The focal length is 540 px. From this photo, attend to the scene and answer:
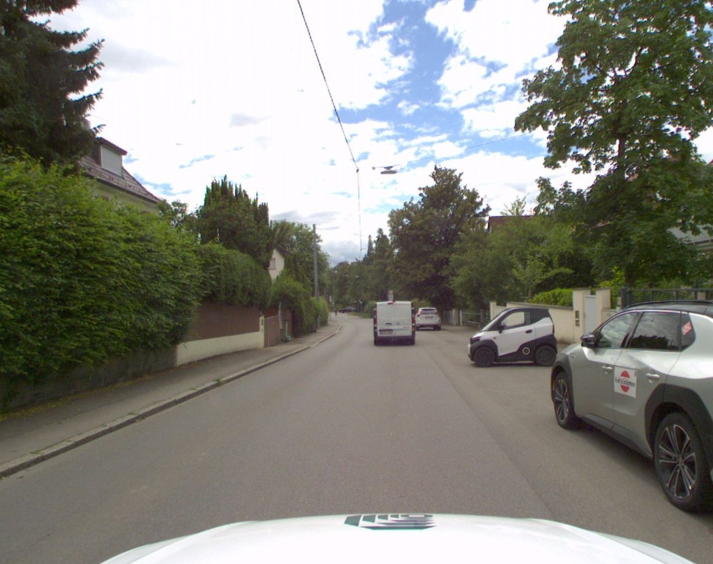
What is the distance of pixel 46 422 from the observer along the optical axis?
7824 mm

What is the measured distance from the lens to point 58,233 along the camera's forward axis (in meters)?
8.41

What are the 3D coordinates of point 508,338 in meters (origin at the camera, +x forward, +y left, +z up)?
(13.98, -4.03, -1.49)

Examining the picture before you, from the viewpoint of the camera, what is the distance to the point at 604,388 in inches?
217

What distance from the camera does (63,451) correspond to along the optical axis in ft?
21.0

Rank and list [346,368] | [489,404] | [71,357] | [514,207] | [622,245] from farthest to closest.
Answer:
[514,207] > [622,245] > [346,368] > [71,357] > [489,404]

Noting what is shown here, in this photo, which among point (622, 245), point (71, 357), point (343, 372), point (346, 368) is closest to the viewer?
point (71, 357)

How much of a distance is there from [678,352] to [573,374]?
84.8 inches

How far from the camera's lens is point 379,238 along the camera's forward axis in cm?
7429

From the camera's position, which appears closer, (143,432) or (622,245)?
(143,432)

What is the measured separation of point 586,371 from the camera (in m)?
5.82

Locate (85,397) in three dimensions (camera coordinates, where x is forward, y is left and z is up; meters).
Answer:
(9.77, 4.80, -2.04)

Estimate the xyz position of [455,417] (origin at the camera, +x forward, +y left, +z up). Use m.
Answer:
(7.56, -1.42, -1.92)

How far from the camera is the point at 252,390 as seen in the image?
11.2 metres

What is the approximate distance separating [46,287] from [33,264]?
428 millimetres

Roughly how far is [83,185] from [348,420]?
5878 mm

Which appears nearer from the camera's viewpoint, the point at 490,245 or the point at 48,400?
the point at 48,400

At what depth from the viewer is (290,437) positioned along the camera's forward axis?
6781mm

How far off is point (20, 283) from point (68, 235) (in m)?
1.13

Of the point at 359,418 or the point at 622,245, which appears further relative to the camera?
the point at 622,245

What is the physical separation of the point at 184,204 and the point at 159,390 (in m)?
14.6

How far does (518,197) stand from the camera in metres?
33.7

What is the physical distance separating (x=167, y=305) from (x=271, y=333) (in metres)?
12.9
